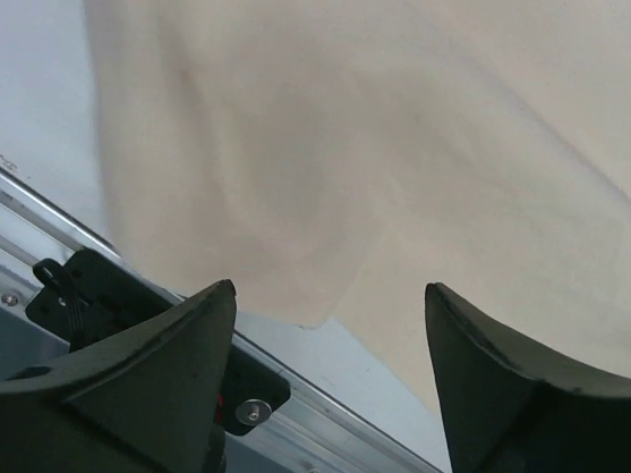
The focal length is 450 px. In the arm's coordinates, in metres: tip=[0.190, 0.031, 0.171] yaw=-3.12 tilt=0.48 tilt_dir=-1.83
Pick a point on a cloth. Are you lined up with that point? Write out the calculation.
Cloth: at (334, 136)
Spot straight below the gripper: (308, 164)
Gap right in the image ≈ 0.016 m
Gap up in the image ≈ 0.018 m
Image right, in the arm's axes = (cos(yaw), sin(yaw)) = (cos(-3.12), sin(-3.12)) = (-1.000, -0.022)
Image up, in the arm's axes = (-sin(yaw), cos(yaw)) = (0.022, -1.000)
Move = gap right × image right + gap up × image up = 0.016 × (-1.000, -0.022) + 0.018 × (0.022, -1.000) = (-0.016, -0.018) m
Goal = tip + move = (0.190, 0.031) + (-0.016, -0.018) = (0.174, 0.013) m
Length of the move = √((-0.016)² + (-0.018)²) = 0.024 m
Lined up (within 0.02 m)? 0.024 ≥ 0.02, so no
